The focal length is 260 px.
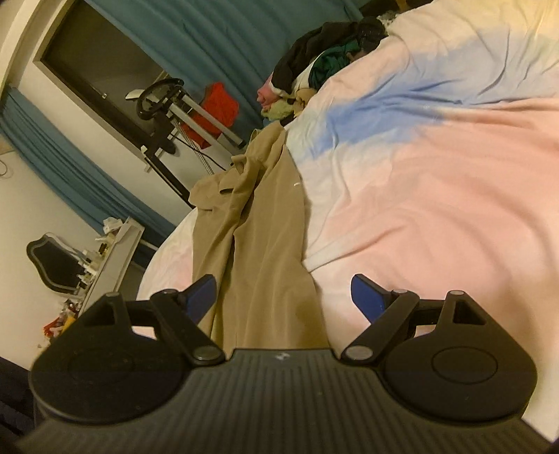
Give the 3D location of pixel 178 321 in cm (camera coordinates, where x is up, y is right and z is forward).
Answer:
(-3.1, -3.2, 6.8)

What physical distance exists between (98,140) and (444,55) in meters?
2.01

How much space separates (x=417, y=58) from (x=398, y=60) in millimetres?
47

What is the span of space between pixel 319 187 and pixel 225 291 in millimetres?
199

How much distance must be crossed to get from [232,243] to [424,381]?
383mm

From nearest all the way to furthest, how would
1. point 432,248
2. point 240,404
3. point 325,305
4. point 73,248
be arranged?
point 240,404, point 432,248, point 325,305, point 73,248

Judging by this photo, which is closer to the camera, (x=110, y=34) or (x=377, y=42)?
(x=377, y=42)

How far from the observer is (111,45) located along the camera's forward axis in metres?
1.18

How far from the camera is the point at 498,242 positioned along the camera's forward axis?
146 mm

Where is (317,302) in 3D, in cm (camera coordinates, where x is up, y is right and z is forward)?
(-8.1, 3.2, 24.2)

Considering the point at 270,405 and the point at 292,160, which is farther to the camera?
the point at 292,160

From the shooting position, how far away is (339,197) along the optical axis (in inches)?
12.47

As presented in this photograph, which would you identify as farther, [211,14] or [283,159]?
[211,14]

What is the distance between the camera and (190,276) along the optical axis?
0.49 m

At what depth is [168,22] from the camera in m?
1.03

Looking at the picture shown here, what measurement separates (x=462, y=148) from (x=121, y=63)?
1.95 m

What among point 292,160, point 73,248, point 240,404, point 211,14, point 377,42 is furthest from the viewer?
point 73,248

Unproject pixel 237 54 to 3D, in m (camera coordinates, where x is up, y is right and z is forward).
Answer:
(0.920, -0.263, 1.226)

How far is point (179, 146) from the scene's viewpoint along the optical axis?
157.8 centimetres

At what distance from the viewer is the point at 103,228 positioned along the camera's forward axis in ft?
5.54

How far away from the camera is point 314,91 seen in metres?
1.02

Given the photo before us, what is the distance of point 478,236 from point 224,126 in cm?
119.8

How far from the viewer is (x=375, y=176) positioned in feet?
0.96
